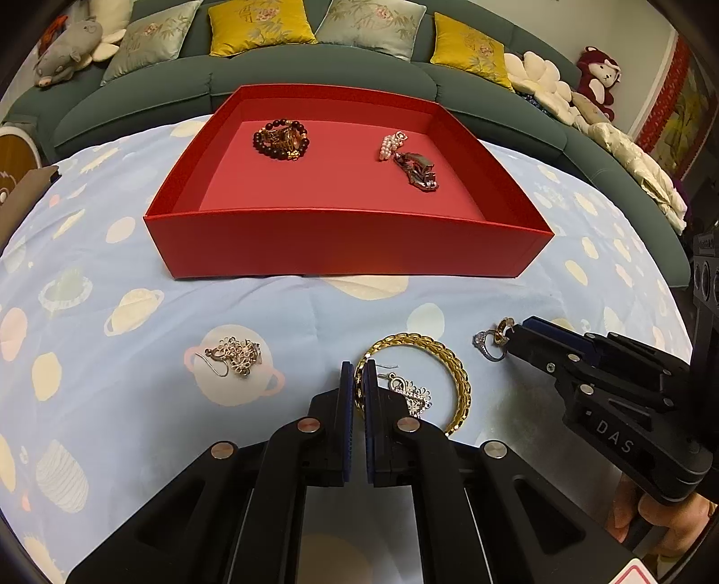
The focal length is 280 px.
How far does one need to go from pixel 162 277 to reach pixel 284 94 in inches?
9.64

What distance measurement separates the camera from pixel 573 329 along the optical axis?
0.18 metres

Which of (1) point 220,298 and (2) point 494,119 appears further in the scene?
(2) point 494,119

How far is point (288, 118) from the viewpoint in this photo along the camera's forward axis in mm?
277

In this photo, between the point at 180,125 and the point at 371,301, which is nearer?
the point at 371,301

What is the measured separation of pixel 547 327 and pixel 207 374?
195 mm

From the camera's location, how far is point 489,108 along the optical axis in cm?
75.6

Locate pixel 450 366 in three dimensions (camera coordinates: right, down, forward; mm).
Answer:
(49, 40, 140)

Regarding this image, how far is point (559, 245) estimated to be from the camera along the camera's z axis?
0.789 feet

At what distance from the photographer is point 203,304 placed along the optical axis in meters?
0.14

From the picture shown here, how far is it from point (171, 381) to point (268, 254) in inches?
3.26

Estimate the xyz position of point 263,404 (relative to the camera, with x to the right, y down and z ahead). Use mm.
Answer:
(-44, 51, 116)

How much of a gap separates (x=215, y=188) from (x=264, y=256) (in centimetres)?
10.6

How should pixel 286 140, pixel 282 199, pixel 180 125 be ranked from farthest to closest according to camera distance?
pixel 180 125, pixel 286 140, pixel 282 199

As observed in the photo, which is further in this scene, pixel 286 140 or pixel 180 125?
pixel 180 125

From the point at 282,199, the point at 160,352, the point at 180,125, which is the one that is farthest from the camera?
the point at 180,125

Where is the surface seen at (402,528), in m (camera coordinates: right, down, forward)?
(0.020, 0.107, 0.092)

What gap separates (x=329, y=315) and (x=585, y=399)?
0.427 feet

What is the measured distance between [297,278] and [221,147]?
16.4 centimetres

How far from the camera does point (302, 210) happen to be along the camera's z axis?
117mm

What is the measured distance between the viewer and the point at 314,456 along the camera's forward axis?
0.07 metres

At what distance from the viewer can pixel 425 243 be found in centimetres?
14.7

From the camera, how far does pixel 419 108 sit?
286mm
